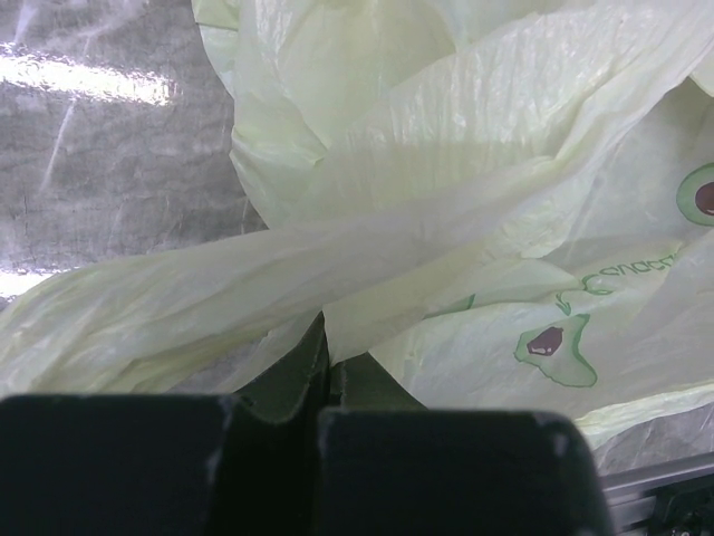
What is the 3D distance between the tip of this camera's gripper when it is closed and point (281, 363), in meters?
0.052

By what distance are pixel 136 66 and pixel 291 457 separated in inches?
6.70

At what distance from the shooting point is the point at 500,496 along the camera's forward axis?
30 mm

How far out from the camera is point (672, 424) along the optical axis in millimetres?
343

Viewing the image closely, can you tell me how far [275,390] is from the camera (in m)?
0.083

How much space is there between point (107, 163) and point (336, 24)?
0.108 m

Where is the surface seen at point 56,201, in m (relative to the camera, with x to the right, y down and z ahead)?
(-0.115, -0.027, 0.166)

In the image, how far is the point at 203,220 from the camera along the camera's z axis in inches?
7.33

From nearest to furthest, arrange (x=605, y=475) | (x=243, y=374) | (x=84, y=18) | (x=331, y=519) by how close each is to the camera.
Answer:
(x=331, y=519), (x=84, y=18), (x=243, y=374), (x=605, y=475)

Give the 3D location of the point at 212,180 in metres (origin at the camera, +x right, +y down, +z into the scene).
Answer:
(-0.060, -0.038, 0.184)

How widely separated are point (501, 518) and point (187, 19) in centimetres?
19.5

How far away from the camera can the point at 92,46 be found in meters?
0.159

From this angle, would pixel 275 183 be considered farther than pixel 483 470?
Yes

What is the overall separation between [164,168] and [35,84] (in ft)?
0.165

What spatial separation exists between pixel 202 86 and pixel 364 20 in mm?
73

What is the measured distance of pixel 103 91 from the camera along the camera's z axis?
0.163 metres

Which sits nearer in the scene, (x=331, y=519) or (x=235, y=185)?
(x=331, y=519)

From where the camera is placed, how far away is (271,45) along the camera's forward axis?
17.0cm

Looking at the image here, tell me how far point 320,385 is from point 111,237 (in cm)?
13.1

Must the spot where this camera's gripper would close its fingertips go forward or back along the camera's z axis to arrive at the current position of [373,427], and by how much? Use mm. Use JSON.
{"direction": "back", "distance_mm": 117}

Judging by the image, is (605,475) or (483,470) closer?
(483,470)

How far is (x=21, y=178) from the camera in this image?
0.160 meters

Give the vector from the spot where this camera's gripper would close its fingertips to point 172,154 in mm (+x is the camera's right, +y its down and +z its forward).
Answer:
(-68, -65, 27)

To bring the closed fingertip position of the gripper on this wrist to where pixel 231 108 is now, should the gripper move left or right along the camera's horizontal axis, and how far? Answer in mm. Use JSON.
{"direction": "left", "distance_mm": 45}

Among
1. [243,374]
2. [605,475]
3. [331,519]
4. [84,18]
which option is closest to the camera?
[331,519]

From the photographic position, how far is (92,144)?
0.166 metres

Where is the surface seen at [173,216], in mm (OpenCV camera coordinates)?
(-76, -23, 181)
